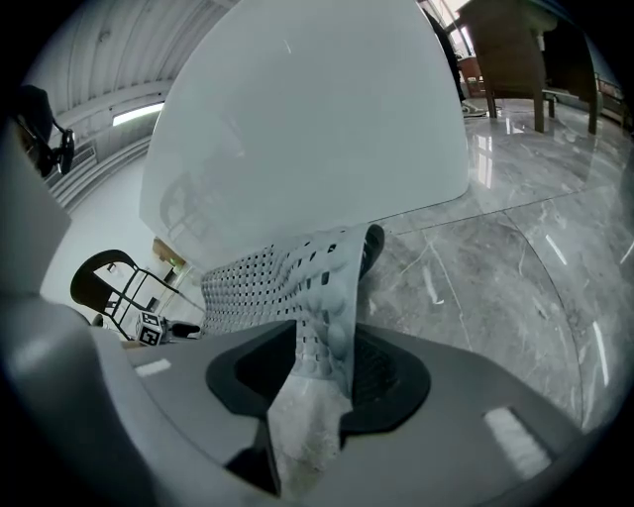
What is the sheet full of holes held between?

The gripper's jaws

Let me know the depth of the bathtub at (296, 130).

approximately 0.235 metres

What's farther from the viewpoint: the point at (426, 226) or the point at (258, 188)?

the point at (258, 188)

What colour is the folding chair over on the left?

The chair on the left is black.

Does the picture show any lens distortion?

Yes, strong fisheye distortion with dark corners.

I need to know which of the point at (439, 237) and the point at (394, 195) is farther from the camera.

the point at (394, 195)

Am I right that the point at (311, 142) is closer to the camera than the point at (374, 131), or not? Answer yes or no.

no

